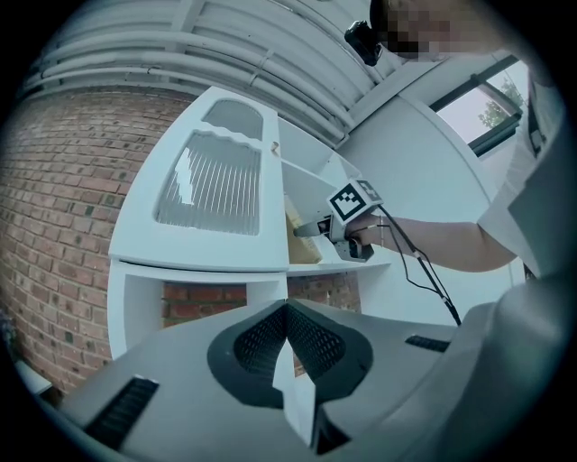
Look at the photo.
I want to know how far the point at column 357, row 247 is from the camera.
0.249m
Which one is deeper in the image, the point at column 272, row 195 or the point at column 368, row 152?
the point at column 368, row 152
Can you tell how far the point at column 171, row 280 is from the camera?
0.158m
What distance is the point at column 189, row 245 from the camera at?
0.178m
camera to the point at column 393, row 239 distance pls
0.206m
Depth estimate for the point at column 218, row 139, please.
0.280m
